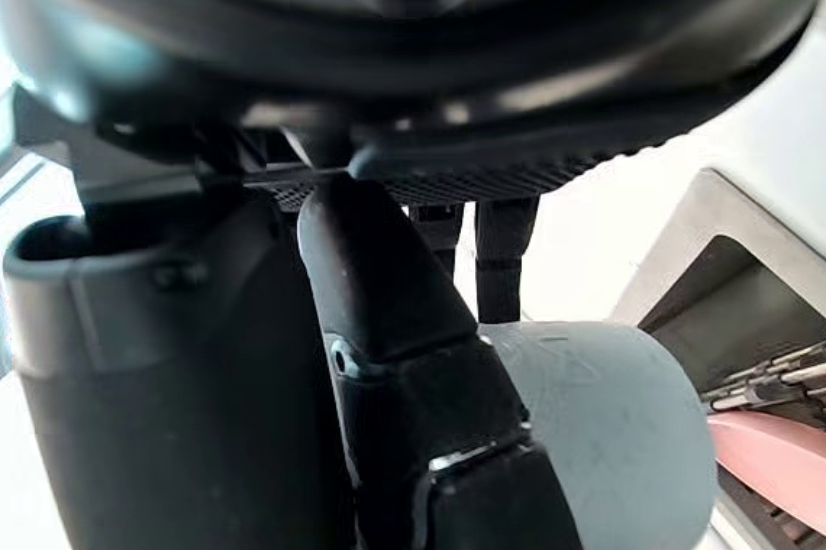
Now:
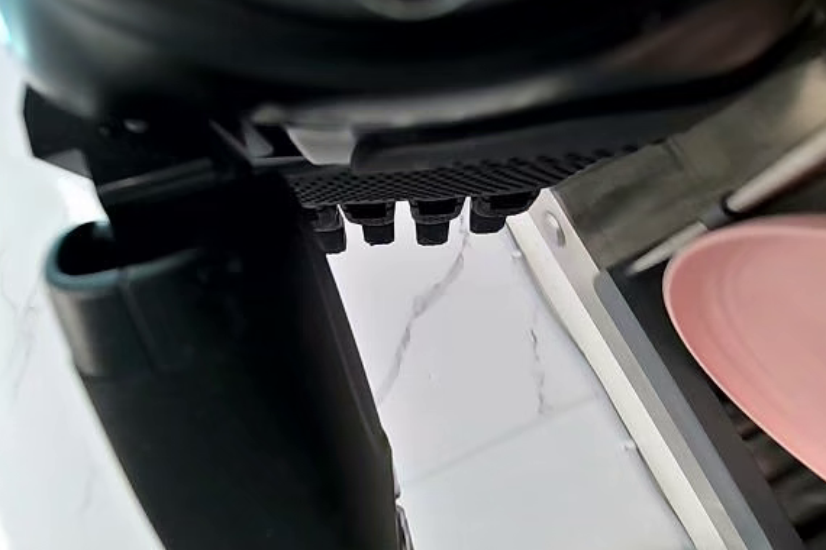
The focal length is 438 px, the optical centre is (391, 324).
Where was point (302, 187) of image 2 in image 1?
on the gripper
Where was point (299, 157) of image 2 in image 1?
on the gripper
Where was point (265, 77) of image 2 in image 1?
on the gripper
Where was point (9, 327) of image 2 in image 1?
hidden
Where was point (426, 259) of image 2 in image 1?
hidden
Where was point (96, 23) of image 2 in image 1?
on the gripper
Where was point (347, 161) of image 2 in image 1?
on the gripper
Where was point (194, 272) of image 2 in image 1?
on the gripper
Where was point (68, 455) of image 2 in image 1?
out of view
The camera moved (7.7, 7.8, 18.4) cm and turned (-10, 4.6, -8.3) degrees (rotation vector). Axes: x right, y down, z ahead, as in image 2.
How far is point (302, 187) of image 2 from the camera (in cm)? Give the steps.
Match in image 1: it moves with the camera, so can't triangulate
Depth by eye ≈ 8.0 cm
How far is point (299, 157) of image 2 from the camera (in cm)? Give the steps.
Match in image 1: it moves with the camera, so can't triangulate
Depth by eye ≈ 6.4 cm
